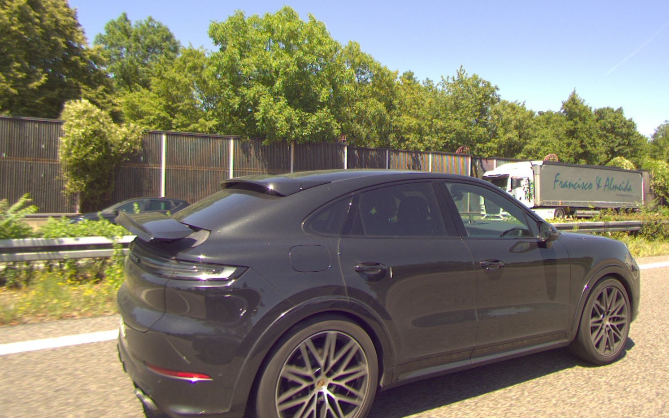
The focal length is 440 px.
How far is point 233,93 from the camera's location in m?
27.6

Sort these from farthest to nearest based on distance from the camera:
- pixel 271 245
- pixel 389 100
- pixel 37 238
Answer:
pixel 389 100, pixel 271 245, pixel 37 238

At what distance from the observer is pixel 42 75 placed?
22.9m

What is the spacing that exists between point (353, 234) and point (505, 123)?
46.4 m

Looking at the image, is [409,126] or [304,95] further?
[409,126]

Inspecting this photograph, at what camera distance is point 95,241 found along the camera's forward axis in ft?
6.83

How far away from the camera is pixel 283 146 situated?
29523mm

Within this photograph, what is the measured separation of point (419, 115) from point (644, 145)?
47.3m

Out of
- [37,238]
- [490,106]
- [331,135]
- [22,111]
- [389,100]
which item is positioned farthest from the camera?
[490,106]

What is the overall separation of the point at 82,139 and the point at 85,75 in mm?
8721

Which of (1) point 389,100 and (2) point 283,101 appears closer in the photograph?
(2) point 283,101

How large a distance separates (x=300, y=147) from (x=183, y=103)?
322 inches

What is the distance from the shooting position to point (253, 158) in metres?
28.7

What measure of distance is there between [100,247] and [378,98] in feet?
111

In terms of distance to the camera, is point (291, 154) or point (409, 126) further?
point (409, 126)

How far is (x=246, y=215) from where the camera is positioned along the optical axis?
257cm

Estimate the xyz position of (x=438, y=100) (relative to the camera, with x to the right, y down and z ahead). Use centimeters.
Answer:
(1034, -1035, 4310)

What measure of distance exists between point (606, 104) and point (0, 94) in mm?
61797

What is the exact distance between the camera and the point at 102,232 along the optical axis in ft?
7.11

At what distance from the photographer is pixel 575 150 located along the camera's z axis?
50.5 meters

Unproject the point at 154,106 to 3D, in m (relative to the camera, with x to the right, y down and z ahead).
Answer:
(-11.88, -6.50, 29.35)

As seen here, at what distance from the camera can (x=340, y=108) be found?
33.5 metres

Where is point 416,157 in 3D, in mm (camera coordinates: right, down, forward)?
(6688, -4002, 35372)
